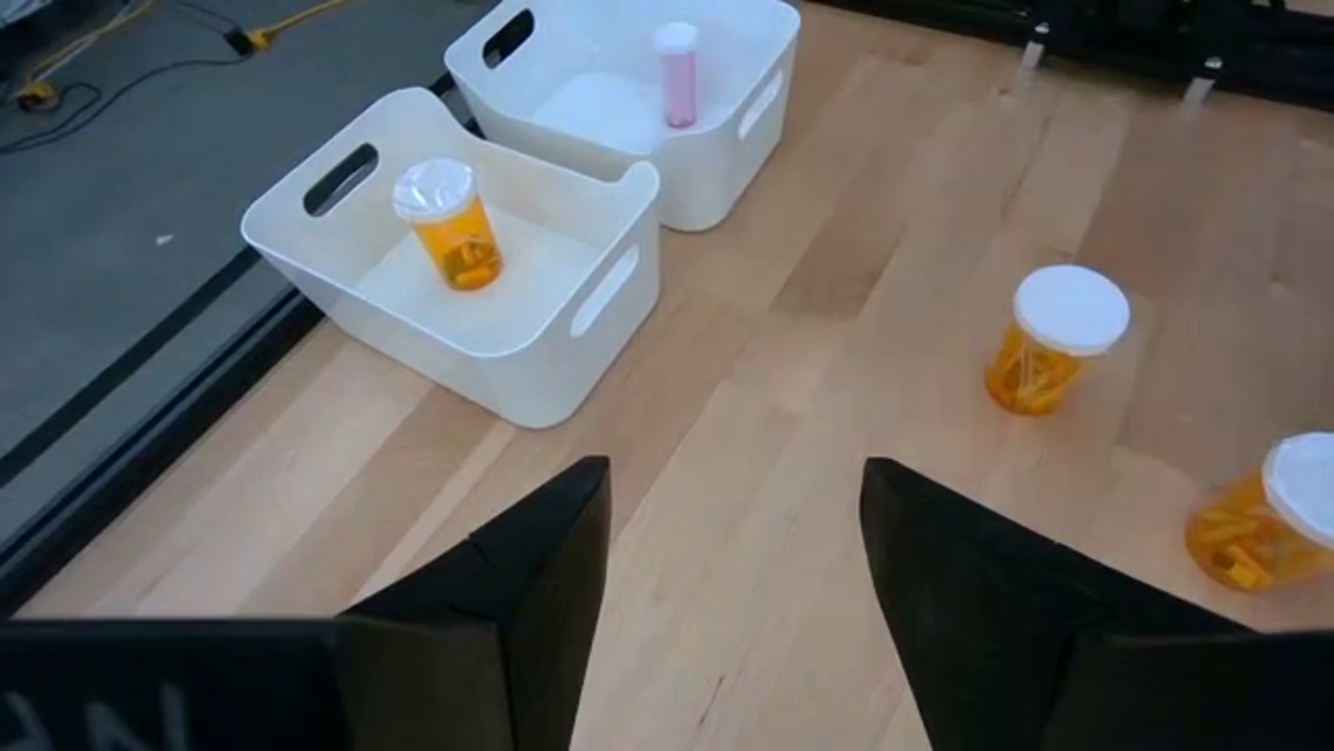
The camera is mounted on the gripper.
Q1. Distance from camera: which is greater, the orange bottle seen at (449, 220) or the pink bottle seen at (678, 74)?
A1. the pink bottle

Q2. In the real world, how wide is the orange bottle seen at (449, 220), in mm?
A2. 40 mm

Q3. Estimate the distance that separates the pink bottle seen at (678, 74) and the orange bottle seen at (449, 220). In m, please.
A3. 0.192 m

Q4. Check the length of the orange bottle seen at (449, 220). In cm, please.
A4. 7.6 cm

